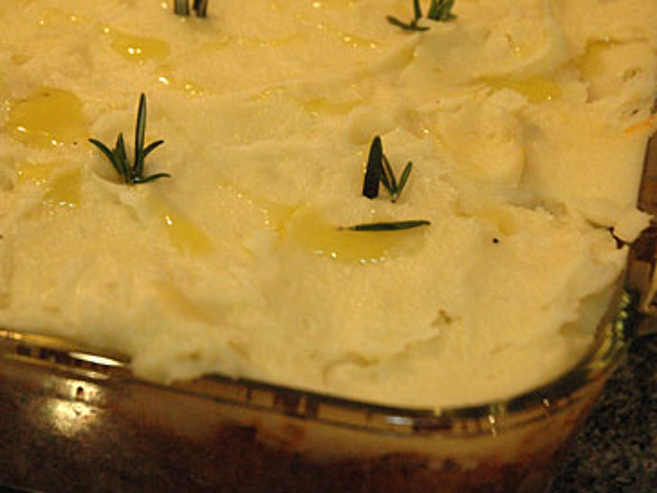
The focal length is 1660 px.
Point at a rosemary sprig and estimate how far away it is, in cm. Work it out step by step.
Position in the image: (387, 226)
Edges: (340, 228), (430, 223)
Size in pixels = sqrt((430 - 340)**2 + (228 - 223)**2) = 90 px
Real size ~ 2.4 cm
Depth = focal length * real size / size in pixels = 1660 * 2.4 / 90 = 44.3 cm
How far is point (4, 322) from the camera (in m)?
0.418
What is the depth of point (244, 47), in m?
0.516
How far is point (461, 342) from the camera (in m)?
0.422
